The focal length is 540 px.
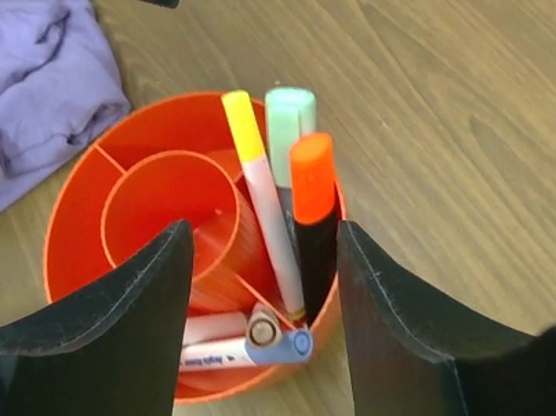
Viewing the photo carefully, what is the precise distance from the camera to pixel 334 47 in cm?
38.2

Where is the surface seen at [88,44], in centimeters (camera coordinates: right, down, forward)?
(-14.4, -12.5, 40.5)

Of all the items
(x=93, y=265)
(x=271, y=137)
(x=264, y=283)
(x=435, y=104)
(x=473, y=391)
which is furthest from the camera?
(x=435, y=104)

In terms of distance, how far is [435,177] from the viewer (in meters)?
0.340

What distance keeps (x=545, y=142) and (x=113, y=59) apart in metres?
0.308

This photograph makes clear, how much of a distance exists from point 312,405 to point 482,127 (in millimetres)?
200

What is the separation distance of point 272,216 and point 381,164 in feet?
0.395

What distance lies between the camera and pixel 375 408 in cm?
9.0

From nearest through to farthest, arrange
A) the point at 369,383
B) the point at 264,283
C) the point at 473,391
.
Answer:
the point at 473,391, the point at 369,383, the point at 264,283

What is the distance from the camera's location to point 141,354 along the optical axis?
100 mm

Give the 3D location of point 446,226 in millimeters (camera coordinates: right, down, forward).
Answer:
(102, 11, 330)

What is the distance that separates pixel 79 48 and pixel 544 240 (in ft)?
1.142

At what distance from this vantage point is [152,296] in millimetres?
107

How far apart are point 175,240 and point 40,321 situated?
0.158 feet

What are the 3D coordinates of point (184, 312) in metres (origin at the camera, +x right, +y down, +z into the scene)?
(-0.023, 0.026, 0.139)

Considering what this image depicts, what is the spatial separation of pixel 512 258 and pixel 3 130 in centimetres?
34.8

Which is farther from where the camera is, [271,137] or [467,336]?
[271,137]

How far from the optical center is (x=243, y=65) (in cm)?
39.1

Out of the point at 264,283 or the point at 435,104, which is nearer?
the point at 264,283

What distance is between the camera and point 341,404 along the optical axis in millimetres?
309

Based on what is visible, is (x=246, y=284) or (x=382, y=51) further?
(x=382, y=51)

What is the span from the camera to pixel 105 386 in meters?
0.081

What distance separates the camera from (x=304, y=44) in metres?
0.387
